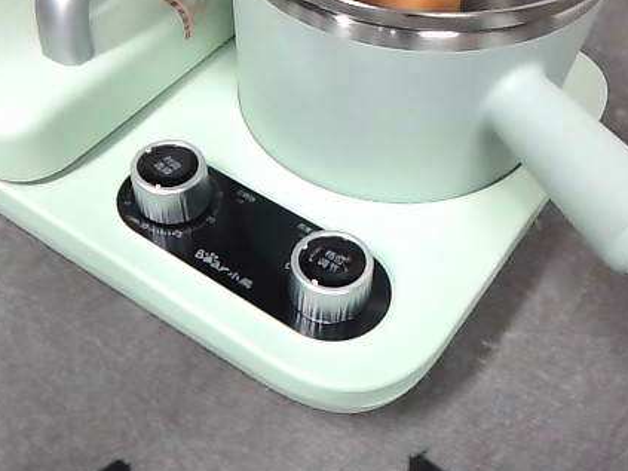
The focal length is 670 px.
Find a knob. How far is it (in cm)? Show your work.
Position in the image: (169, 170)
Edge pixels: (162, 141), (179, 222)
Size in pixels = sqrt((179 - 162)^2 + (222 - 141)^2) = 83 px
Actual size: about 3.7 cm
Depth = focal length * actual size / size in pixels = 670 * 3.7 / 83 = 29.9 cm
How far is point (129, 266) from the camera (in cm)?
28.6
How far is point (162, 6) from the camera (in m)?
0.33
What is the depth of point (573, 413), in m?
0.31
